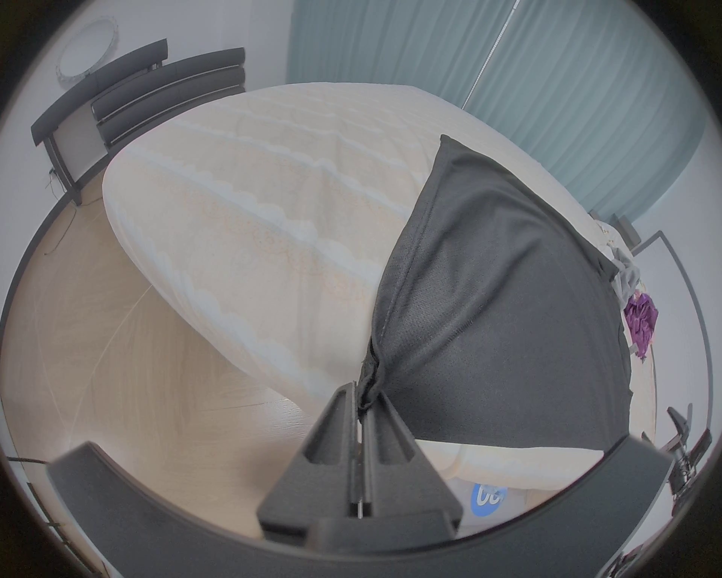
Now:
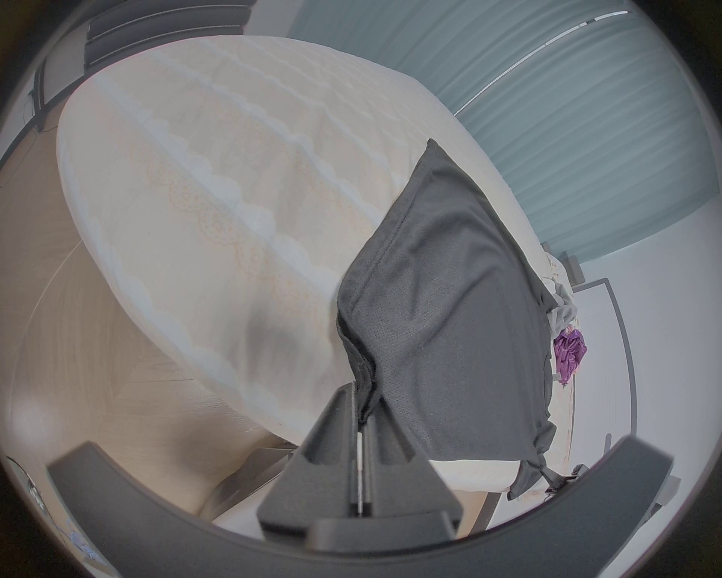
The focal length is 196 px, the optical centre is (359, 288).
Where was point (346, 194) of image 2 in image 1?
[373, 198]
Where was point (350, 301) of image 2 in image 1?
[396, 285]
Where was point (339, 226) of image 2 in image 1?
[372, 224]
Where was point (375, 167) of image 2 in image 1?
[395, 171]
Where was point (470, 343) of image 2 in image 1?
[529, 316]
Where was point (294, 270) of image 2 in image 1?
[339, 265]
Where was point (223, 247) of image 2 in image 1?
[276, 255]
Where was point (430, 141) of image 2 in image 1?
[442, 137]
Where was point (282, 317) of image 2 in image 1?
[334, 305]
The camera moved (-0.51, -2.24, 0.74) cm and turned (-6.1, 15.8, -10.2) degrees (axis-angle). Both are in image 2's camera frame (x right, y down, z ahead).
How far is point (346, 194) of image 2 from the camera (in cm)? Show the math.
Same point in image 1: (373, 198)
Lens distortion: small
Corrected for the turn = (373, 198) rotated by (6.1, -15.8, 10.2) degrees = (337, 170)
Parallax in y = 170 - 194 = -24 px
Pixels from centre = 170 - 288 = -118 px
Depth = (focal length * move down - pixels from centre * move ahead) / parallax = (196 * (-2.24) - (-118) * 0.74) / (-24) = (-439.04 - (-87.32)) / (-24) = -351.72 / (-24) = 14.7 cm
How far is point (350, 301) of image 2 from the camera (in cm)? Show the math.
Same point in image 1: (396, 285)
Lens distortion: small
Corrected for the turn = (396, 285) rotated by (6.1, -15.8, 10.2) degrees = (344, 266)
Parallax in y = 266 - 301 = -35 px
Pixels from centre = 266 - 288 = -22 px
Depth = (focal length * move down - pixels from centre * move ahead) / parallax = (196 * (-2.24) - (-22) * 0.74) / (-35) = (-439.04 - (-16.28)) / (-35) = -422.76 / (-35) = 12.1 cm
